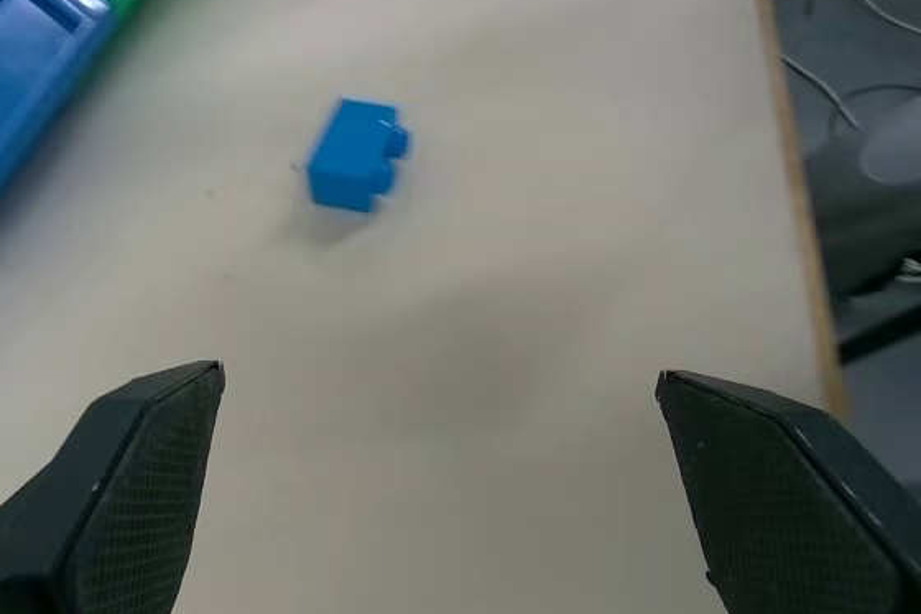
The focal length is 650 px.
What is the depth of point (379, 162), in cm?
19.0
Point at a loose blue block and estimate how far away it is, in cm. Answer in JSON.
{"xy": [357, 157], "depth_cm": 19.3}
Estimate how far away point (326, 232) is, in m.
0.20
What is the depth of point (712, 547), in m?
0.09
